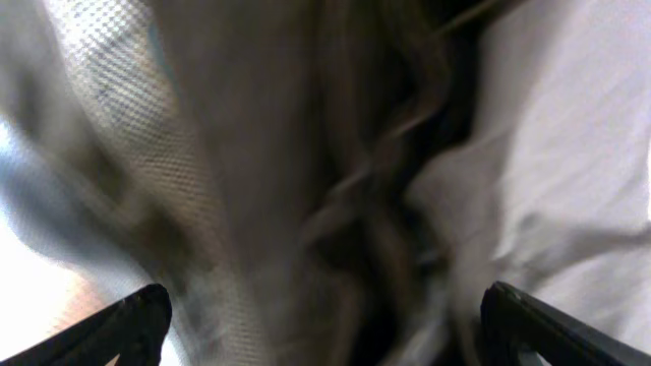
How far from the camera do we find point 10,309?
0.12 meters

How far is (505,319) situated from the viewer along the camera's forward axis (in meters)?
0.08

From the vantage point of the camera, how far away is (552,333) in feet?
0.22

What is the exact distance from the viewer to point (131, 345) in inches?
3.10

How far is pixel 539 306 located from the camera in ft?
0.25

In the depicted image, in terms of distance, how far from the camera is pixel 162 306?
9.0cm

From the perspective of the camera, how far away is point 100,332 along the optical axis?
6.7 cm

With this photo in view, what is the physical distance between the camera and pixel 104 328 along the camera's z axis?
0.07 metres
